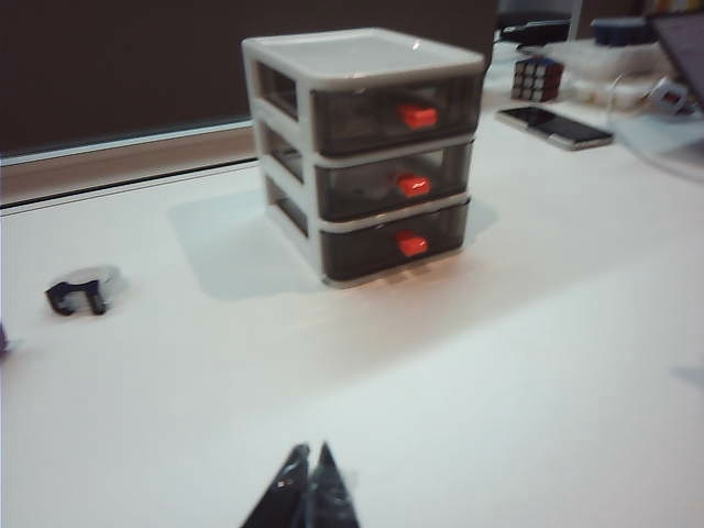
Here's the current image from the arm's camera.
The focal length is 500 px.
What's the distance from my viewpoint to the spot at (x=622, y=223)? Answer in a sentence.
The depth is 46.3 cm.
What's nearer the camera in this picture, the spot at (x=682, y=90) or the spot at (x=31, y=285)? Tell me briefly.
the spot at (x=31, y=285)
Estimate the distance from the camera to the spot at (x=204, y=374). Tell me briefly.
Roughly 30.8 cm from the viewpoint.
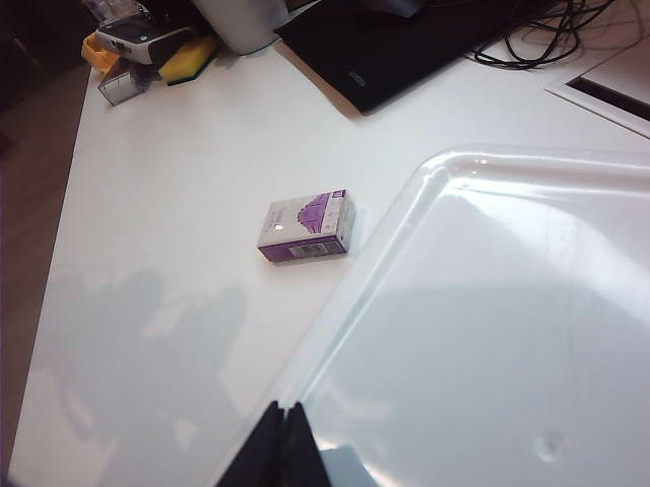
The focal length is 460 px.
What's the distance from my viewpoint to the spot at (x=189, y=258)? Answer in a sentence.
The depth is 46.5 cm.
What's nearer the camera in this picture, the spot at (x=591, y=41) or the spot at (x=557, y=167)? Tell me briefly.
the spot at (x=557, y=167)
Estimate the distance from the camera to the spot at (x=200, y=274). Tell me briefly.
Roughly 44.1 cm from the viewpoint.
